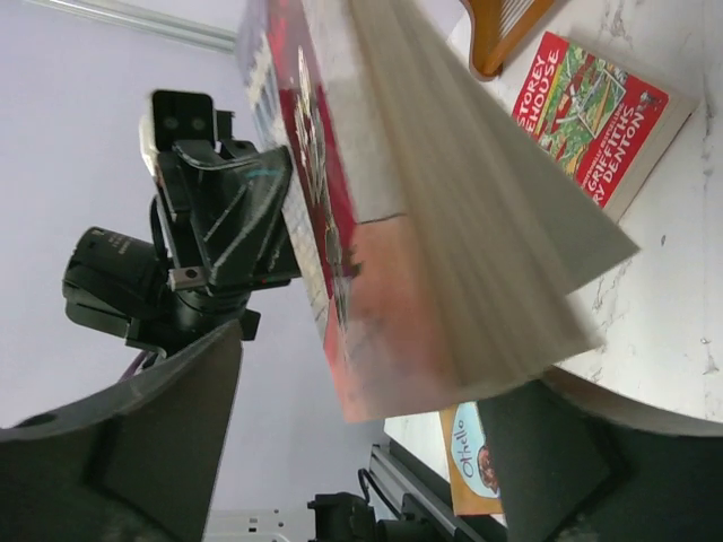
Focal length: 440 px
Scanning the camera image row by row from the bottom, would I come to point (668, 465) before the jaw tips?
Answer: Yes.
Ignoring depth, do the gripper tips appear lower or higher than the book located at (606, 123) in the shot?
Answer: Lower.
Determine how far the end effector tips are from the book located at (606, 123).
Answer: Approx. 11.2 inches.
